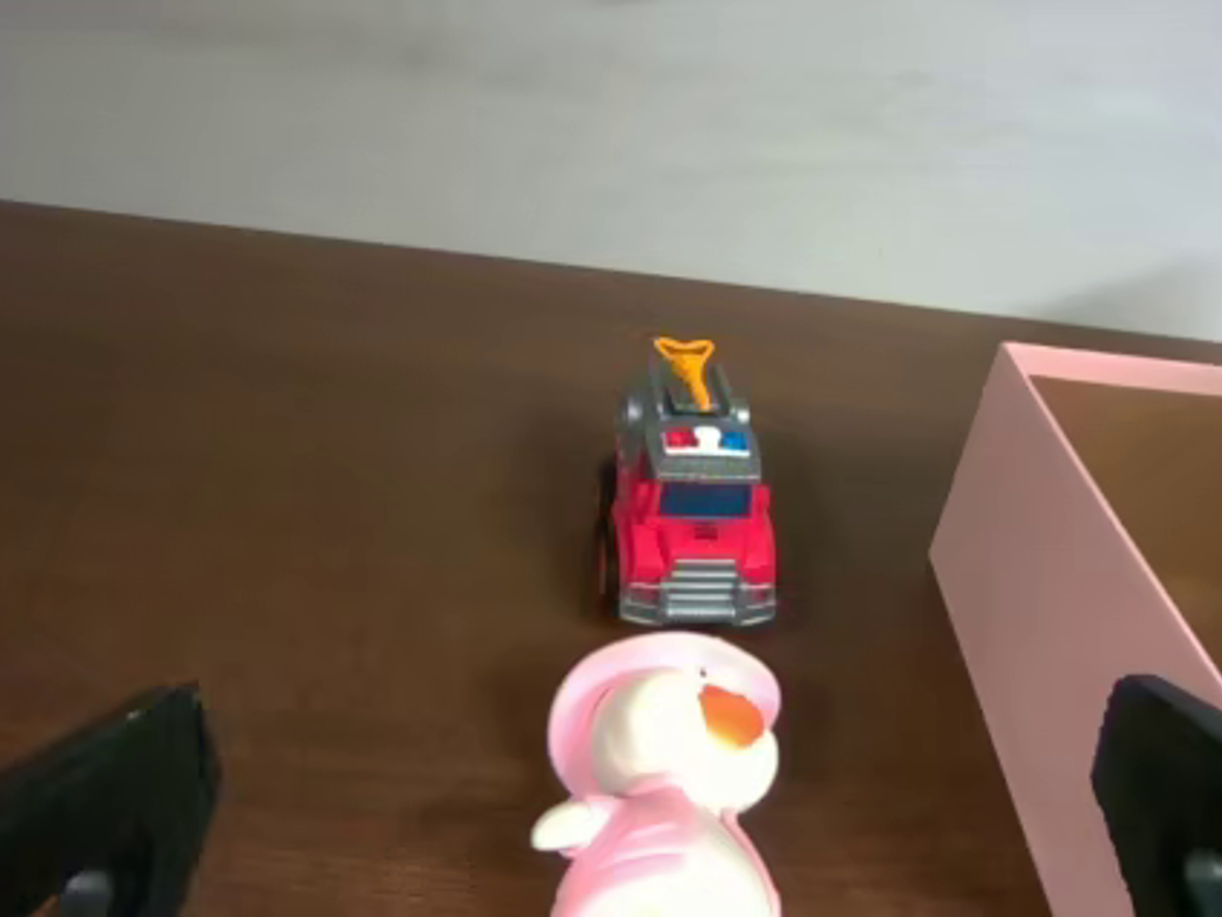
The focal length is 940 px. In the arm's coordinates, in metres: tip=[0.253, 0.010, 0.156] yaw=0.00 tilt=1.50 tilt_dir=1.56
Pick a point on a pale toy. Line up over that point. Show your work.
Pale toy: at (670, 699)
Spot straight below the gripper: below the image
Offset right in the image ≈ 0.017 m
Offset up in the image ≈ 0.112 m
Image right, in the arm's axes = (cos(yaw), sin(yaw)) = (cos(0.00), sin(0.00)) = (1.000, 0.000)
Image up, in the arm's axes = (-sin(yaw), cos(yaw)) = (0.000, 1.000)
Move = offset right × image right + offset up × image up = 0.017 × (1.000, 0.000) + 0.112 × (0.000, 1.000) = (0.017, 0.112) m
Target = tip + move = (0.253, 0.010) + (0.017, 0.112) = (0.270, 0.122) m
Distance to move = √(0.017² + 0.112²) = 0.113 m
Already lined up (within 0.02 m)? 0.113 ≥ 0.02, so no
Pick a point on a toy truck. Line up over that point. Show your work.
Toy truck: at (681, 537)
Spot straight below the gripper: below the image
Offset right in the image ≈ 0.022 m
Offset up in the image ≈ 0.187 m
Image right, in the arm's axes = (cos(yaw), sin(yaw)) = (cos(0.00), sin(0.00)) = (1.000, 0.000)
Image up, in the arm's axes = (-sin(yaw), cos(yaw)) = (0.000, 1.000)
Move = offset right × image right + offset up × image up = 0.022 × (1.000, 0.000) + 0.187 × (0.000, 1.000) = (0.022, 0.187) m
Target = tip + move = (0.253, 0.010) + (0.022, 0.187) = (0.275, 0.197) m
Distance to move = √(0.022² + 0.187²) = 0.188 m
Already lined up (within 0.02 m)? 0.188 ≥ 0.02, so no
